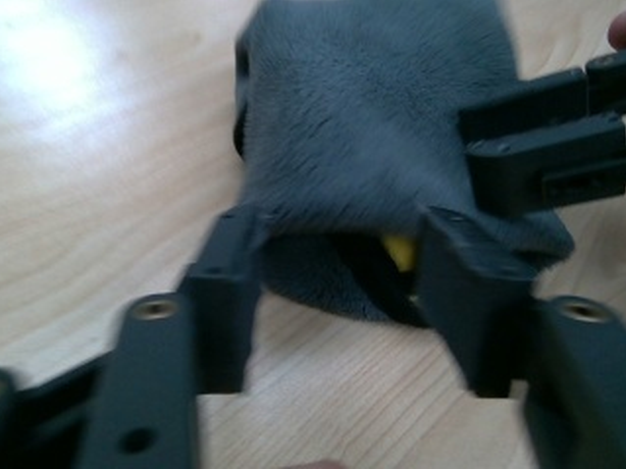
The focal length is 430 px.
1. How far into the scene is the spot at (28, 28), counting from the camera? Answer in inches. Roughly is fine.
8 in or so.
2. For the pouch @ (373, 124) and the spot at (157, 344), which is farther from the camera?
It would be the pouch @ (373, 124).
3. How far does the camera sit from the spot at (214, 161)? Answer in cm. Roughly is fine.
18 cm from the camera.
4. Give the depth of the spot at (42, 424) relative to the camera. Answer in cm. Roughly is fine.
Approximately 6 cm.
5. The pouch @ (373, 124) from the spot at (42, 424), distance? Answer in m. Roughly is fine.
Around 0.12 m.
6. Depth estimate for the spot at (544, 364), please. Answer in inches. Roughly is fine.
That's 3 in.
